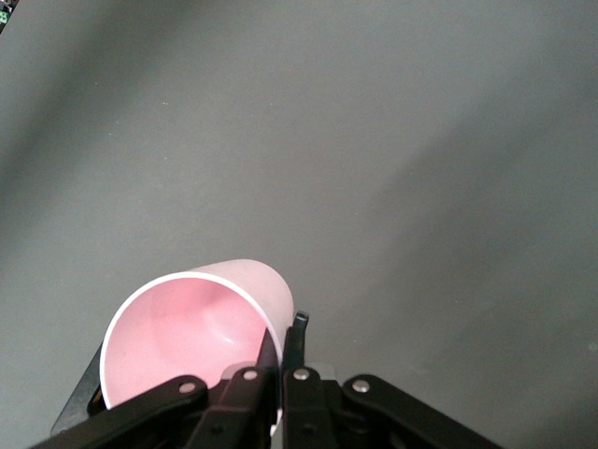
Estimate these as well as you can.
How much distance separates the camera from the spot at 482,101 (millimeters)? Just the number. 508
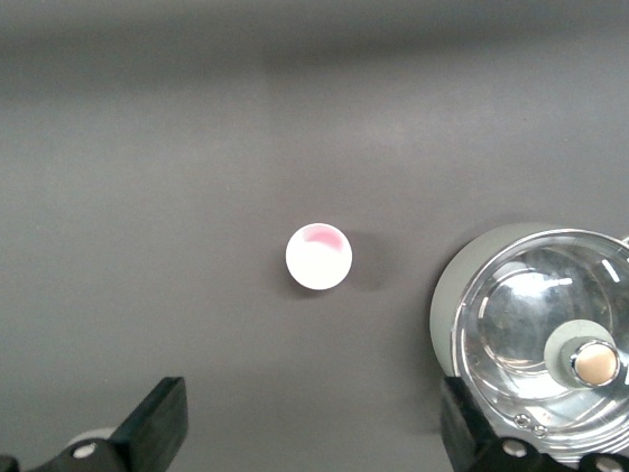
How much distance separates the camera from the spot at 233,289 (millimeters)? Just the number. 597
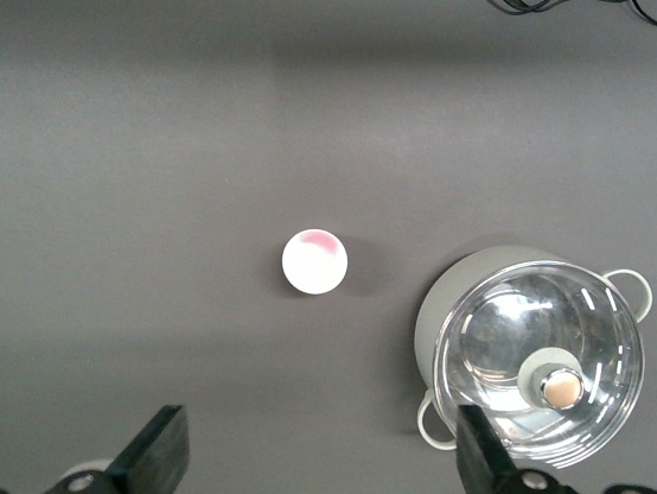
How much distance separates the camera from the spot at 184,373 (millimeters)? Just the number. 644
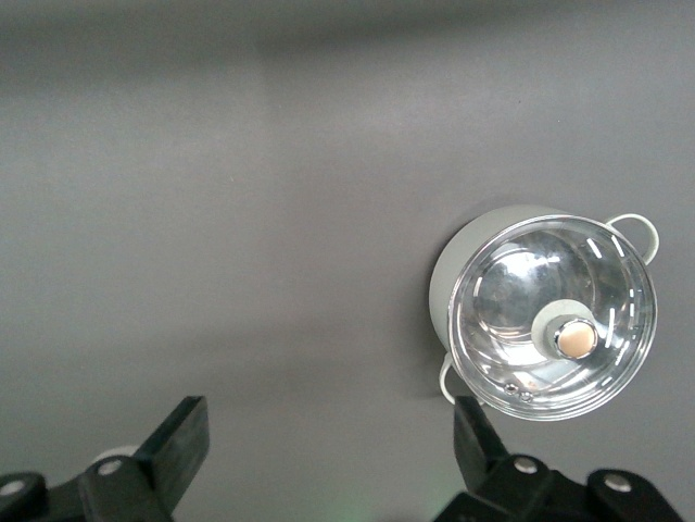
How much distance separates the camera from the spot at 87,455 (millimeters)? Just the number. 660
